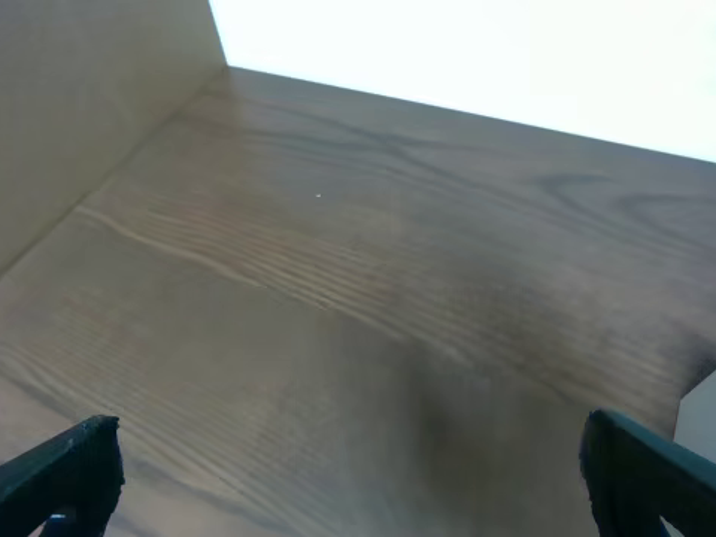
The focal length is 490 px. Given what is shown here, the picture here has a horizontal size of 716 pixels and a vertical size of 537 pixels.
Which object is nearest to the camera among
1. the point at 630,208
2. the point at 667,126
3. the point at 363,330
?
the point at 363,330

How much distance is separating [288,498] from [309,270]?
219 mm

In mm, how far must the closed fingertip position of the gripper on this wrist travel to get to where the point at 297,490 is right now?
311

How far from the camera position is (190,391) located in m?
0.426

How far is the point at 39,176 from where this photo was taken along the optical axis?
0.534 metres

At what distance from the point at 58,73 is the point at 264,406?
1.413ft

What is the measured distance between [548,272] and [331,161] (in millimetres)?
285

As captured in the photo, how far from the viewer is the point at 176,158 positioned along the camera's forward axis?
2.058 feet

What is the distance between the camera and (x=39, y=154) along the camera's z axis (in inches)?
20.73

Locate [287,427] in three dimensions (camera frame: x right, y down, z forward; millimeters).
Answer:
(-59, 132, 401)

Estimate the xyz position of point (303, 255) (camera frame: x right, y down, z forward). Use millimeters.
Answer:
(-58, -13, 512)

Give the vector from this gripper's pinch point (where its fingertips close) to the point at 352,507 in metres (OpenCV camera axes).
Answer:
(0.000, 0.145, 0.266)

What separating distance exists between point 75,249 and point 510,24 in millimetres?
557

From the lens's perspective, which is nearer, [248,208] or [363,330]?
[363,330]

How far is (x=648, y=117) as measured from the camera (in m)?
0.559

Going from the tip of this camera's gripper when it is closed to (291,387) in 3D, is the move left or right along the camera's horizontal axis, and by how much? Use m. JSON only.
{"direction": "left", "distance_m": 0.055}

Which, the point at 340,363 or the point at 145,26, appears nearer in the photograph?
the point at 340,363

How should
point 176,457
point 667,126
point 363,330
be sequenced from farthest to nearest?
1. point 667,126
2. point 363,330
3. point 176,457

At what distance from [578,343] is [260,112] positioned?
50.0 centimetres

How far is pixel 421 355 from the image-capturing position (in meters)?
0.434

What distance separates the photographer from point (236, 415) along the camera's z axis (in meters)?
0.410

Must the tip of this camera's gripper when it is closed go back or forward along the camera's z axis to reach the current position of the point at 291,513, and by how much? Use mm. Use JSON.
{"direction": "forward", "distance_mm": 265}

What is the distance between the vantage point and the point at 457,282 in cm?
47.9

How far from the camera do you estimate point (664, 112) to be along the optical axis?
0.549 m

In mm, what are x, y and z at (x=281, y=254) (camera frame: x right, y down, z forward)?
(-82, -15, 515)

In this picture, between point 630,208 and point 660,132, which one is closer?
point 630,208

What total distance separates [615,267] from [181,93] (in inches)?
23.90
